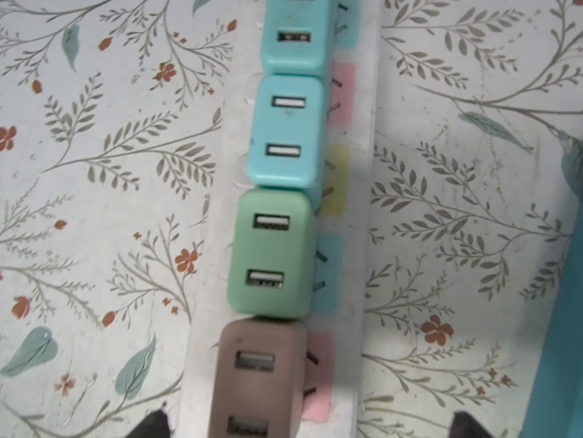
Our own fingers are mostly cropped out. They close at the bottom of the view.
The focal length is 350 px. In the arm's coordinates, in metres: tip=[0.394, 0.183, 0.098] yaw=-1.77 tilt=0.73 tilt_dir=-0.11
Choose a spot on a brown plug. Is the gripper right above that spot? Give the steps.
Brown plug: at (258, 394)
Where the gripper would land: (316, 394)
Error right in the picture ≈ -0.016 m
Error up in the picture ≈ 0.006 m
Picture right, in the arm's axes = (cos(yaw), sin(yaw)) = (cos(-1.77), sin(-1.77)) = (-0.198, -0.980)
Picture up, in the arm's axes = (-sin(yaw), cos(yaw)) = (0.980, -0.198)
Move = error right × picture right + error up × picture up = -0.016 × (-0.198, -0.980) + 0.006 × (0.980, -0.198) = (0.009, 0.014) m
Goal = tip + move = (0.394, 0.183) + (0.009, 0.014) = (0.403, 0.197) m
Length of the move = √(0.009² + 0.014²) = 0.017 m
Lined up (within 0.02 m)? 0.017 < 0.02, so yes
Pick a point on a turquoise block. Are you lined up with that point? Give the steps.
Turquoise block: at (575, 332)
Where the gripper would land: (316, 394)
Error right in the picture ≈ 0.116 m
Error up in the picture ≈ 0.022 m
Picture right, in the arm's axes = (cos(yaw), sin(yaw)) = (cos(-1.77), sin(-1.77)) = (-0.198, -0.980)
Picture up, in the arm's axes = (-sin(yaw), cos(yaw)) = (0.980, -0.198)
Move = error right × picture right + error up × picture up = 0.116 × (-0.198, -0.980) + 0.022 × (0.980, -0.198) = (-0.001, -0.118) m
Goal = tip + move = (0.394, 0.183) + (-0.001, -0.118) = (0.393, 0.065) m
Length of the move = √((-0.001)² + (-0.118)²) = 0.118 m
Lined up (within 0.02 m)? 0.118 ≥ 0.02, so no
